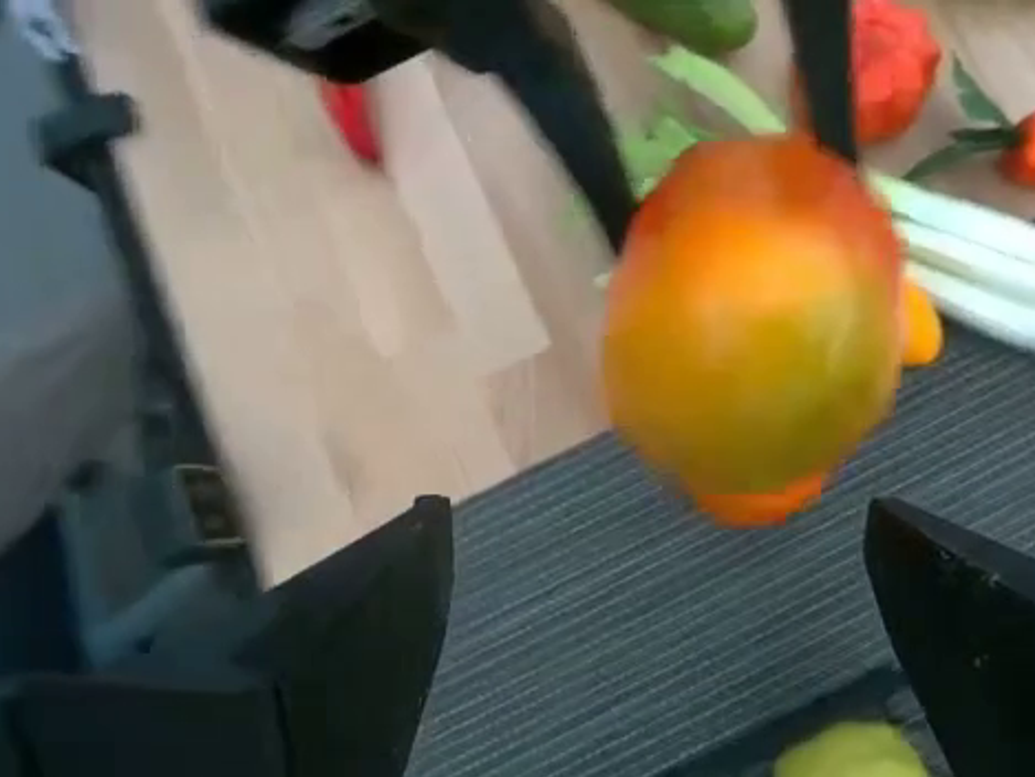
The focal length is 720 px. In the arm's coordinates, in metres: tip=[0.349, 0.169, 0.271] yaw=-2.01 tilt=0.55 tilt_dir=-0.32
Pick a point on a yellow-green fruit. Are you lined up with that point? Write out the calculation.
Yellow-green fruit: at (852, 760)
Going straight down, the gripper lands at: (659, 531)
Offset right in the image ≈ 0.083 m
Offset up in the image ≈ -0.098 m
Image right, in the arm's axes = (cos(yaw), sin(yaw)) = (cos(-2.01), sin(-2.01)) = (-0.425, -0.905)
Image up, in the arm's axes = (-sin(yaw), cos(yaw)) = (0.905, -0.425)
Move = offset right * image right + offset up * image up = 0.083 * (-0.425, -0.905) + (-0.098) * (0.905, -0.425) = (-0.124, -0.033) m
New position = tip + move = (0.349, 0.169) + (-0.124, -0.033) = (0.225, 0.136) m
Length of the move = sqrt((-0.124)^2 + (-0.033)^2) = 0.128 m
Lined up (within 0.02 m)? 0.128 >= 0.02, so no
